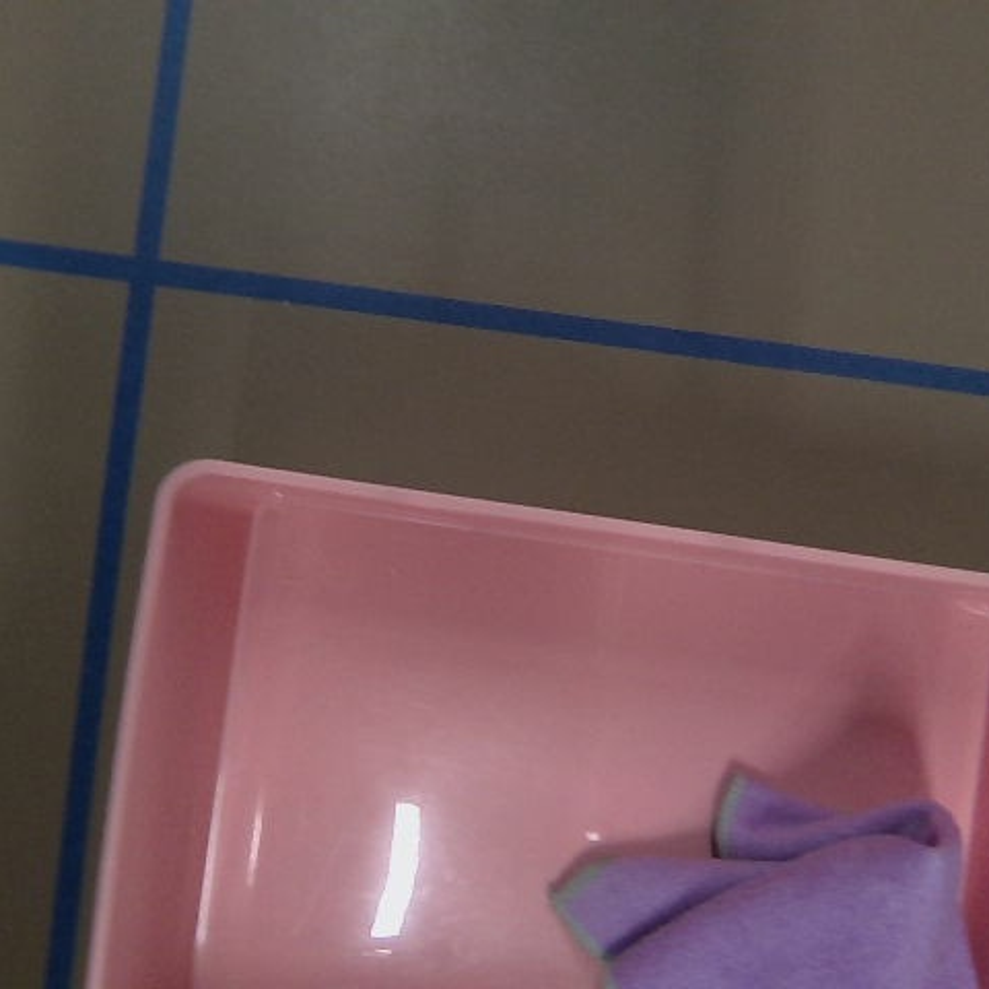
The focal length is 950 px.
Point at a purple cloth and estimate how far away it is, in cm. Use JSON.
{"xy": [786, 907], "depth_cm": 33.3}
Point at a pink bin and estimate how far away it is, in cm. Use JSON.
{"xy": [417, 724], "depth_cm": 37.7}
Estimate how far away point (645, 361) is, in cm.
38.5
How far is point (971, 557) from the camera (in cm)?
38.8
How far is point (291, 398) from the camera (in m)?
0.380
